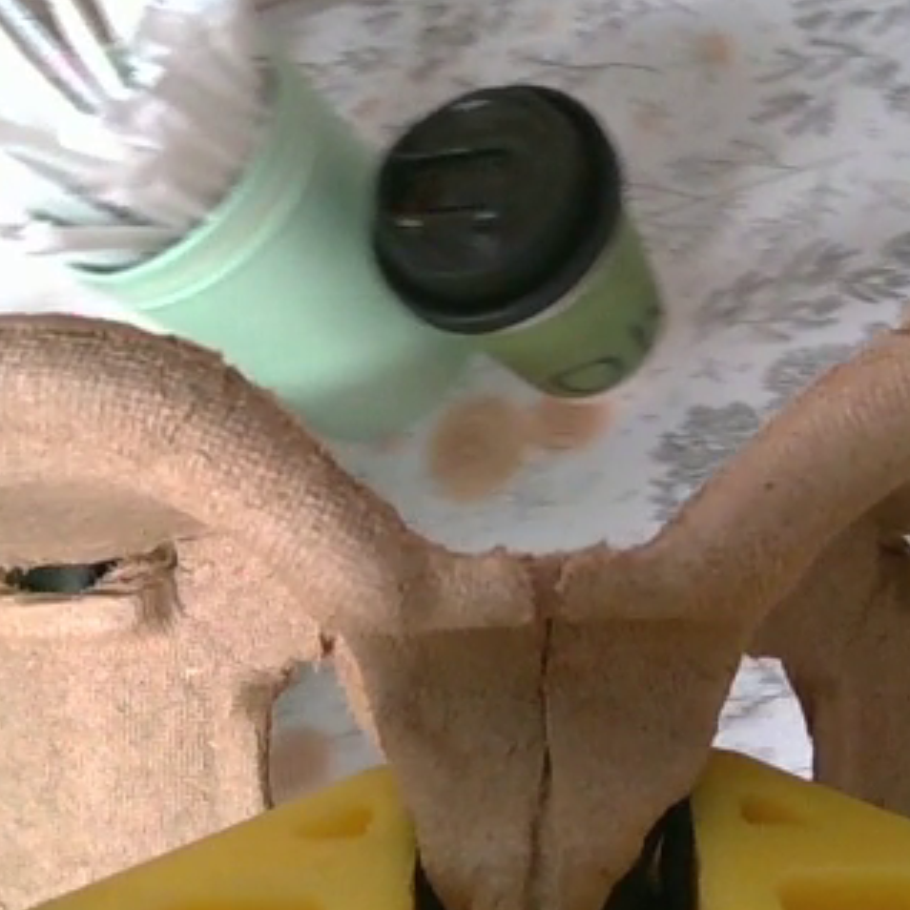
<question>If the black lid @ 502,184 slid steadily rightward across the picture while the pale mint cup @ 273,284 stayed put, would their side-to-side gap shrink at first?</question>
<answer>No</answer>
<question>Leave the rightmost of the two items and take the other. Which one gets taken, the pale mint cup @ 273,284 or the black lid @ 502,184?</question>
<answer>The pale mint cup</answer>
